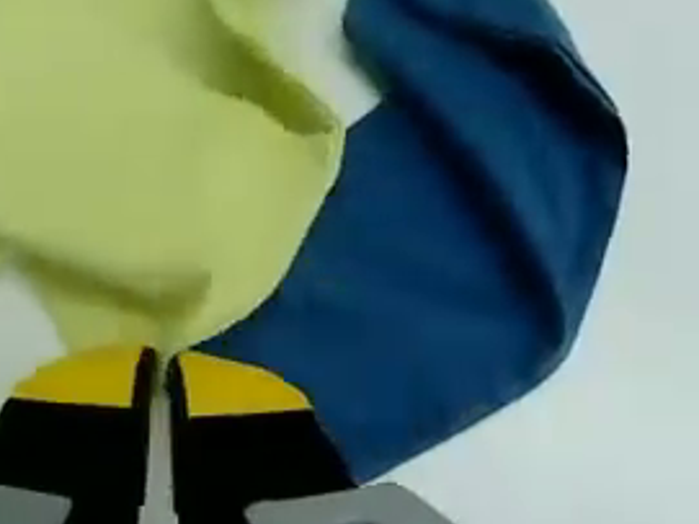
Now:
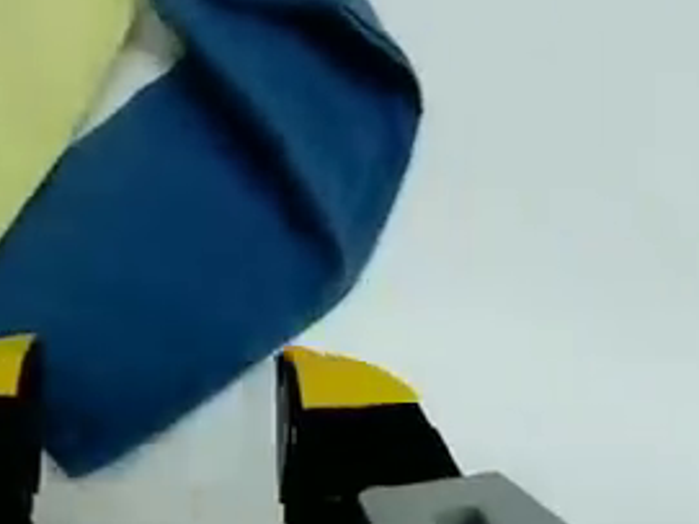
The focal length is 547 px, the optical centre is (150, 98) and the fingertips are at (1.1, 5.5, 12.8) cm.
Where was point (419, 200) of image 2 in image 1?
[620, 262]
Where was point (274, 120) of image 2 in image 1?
[495, 166]
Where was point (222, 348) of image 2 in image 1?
[440, 407]
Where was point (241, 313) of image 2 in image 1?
[459, 374]
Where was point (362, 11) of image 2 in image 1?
[572, 50]
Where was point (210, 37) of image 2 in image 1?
[417, 59]
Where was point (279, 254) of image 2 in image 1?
[498, 315]
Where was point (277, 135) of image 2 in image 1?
[499, 184]
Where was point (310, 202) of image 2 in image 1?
[536, 263]
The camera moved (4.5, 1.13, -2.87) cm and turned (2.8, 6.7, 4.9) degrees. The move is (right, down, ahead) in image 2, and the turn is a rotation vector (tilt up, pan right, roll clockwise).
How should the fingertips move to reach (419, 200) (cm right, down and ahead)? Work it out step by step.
Match in image 1: (620, 262)
Lens distortion: too large to triangulate
Depth ≈ 15.9 cm
Right of the camera ≈ 8.6 cm
Down from the camera ≈ 3.3 cm
Offset = (right, down, depth) − fingertips = (8.6, 3.3, 15.9) − (1.1, 5.5, 12.8) = (7.5, -2.2, 3.1) cm
Would closing now pinch that exact spot? no
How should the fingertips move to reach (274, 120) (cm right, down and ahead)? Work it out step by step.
Match in image 1: (495, 166)
Lens distortion: too large to triangulate
Depth ≈ 17.0 cm
Right of the camera = (x − centre x) × depth ÷ focal length = (274 − 150) × 17.0 ÷ 547 = 3.9 cm
Down from the camera = (y − centre y) × depth ÷ focal length = (120 − 98) × 17.0 ÷ 547 = 0.7 cm
Offset = (right, down, depth) − fingertips = (3.9, 0.7, 17.0) − (1.1, 5.5, 12.8) = (2.8, -4.8, 4.2) cm
Would closing now pinch that exact spot? no
